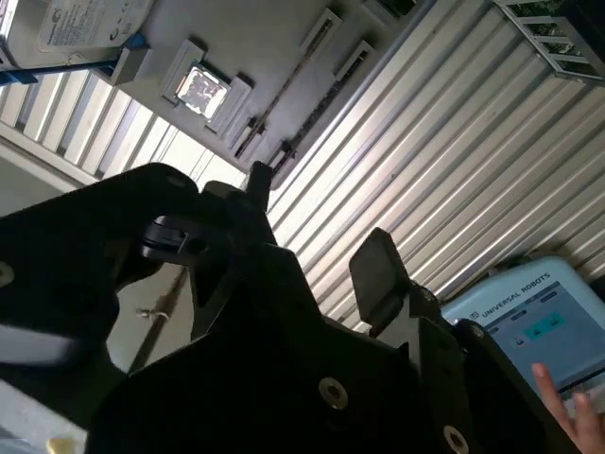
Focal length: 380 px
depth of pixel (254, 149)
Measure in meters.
Roughly 0.346 meters.
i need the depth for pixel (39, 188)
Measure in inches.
Approximately 15.1 inches.
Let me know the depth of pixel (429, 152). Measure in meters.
0.355 meters, roughly.
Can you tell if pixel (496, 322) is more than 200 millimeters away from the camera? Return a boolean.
True
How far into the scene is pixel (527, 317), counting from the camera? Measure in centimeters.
Approximately 40.7 centimeters.
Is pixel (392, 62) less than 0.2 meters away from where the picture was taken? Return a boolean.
False
